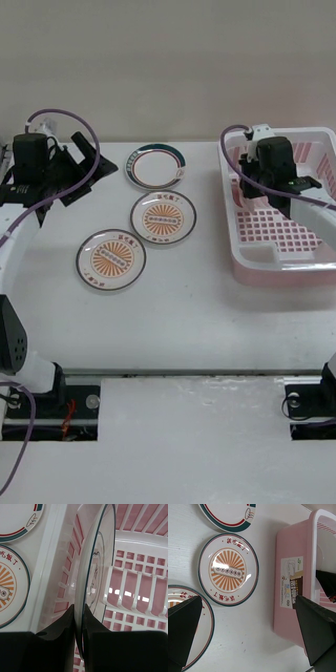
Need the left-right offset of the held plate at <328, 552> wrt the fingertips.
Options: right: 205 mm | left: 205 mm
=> right: 205 mm
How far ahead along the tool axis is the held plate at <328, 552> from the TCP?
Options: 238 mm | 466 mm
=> 238 mm
